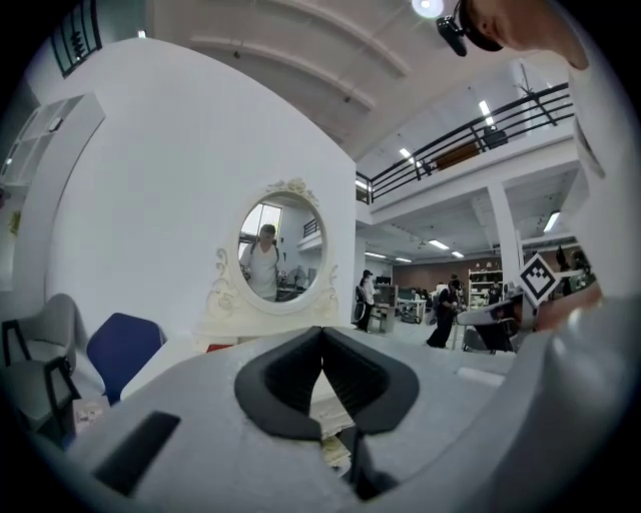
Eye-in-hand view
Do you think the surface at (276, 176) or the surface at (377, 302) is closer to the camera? surface at (276, 176)
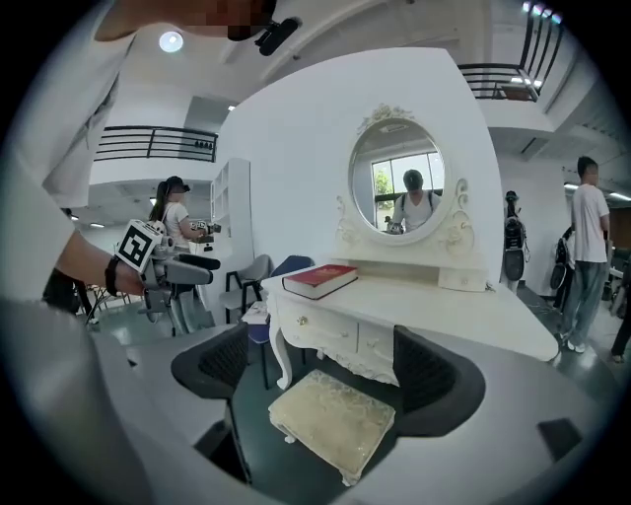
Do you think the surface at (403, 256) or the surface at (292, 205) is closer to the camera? surface at (403, 256)
